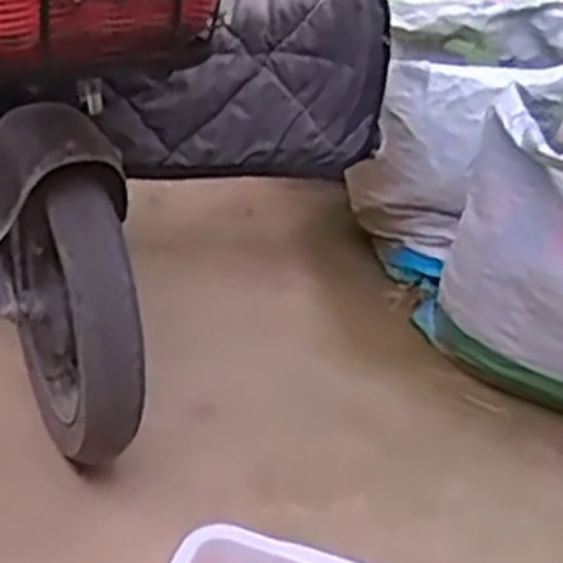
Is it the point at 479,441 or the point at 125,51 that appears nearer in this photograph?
the point at 125,51

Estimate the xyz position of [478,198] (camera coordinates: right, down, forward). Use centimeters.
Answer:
(26.6, -11.3, 135.5)

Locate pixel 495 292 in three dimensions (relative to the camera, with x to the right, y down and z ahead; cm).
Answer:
(28.4, 1.5, 133.4)

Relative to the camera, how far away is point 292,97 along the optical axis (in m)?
1.426

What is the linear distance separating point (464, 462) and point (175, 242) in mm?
700

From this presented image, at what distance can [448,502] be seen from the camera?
1233 mm

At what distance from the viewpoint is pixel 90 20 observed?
88.0 centimetres

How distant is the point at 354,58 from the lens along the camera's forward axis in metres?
1.415

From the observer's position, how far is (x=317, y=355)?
1.520 meters

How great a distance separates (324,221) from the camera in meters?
1.835

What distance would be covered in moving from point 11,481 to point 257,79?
0.643 m

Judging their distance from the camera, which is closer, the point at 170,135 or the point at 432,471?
the point at 432,471

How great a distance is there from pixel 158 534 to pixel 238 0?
713 millimetres

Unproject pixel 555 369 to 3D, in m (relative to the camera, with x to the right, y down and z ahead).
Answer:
(0.355, 0.114, 1.310)

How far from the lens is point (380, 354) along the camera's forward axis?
1508 mm

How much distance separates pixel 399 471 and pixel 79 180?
22.29 inches

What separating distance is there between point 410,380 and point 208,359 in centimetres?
29.7

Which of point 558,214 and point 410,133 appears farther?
point 410,133

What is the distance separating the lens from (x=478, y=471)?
127.7cm

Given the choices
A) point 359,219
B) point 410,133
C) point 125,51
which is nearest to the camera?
point 125,51

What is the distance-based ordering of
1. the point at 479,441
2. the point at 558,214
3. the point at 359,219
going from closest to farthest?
1. the point at 558,214
2. the point at 479,441
3. the point at 359,219

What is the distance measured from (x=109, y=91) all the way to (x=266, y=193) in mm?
570

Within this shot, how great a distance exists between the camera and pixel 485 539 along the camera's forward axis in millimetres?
1190
